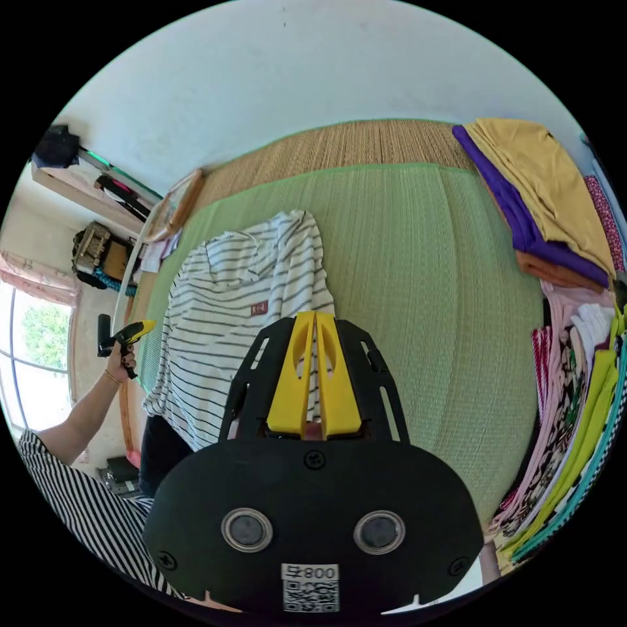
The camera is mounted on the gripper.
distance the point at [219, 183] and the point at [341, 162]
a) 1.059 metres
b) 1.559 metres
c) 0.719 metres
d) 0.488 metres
d
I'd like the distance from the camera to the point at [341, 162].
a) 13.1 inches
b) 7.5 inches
a
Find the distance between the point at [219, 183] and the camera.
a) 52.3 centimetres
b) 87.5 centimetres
a
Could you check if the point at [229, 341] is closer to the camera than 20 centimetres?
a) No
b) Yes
a
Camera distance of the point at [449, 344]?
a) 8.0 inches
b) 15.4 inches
a
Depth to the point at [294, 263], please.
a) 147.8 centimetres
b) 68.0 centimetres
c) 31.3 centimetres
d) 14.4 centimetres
c
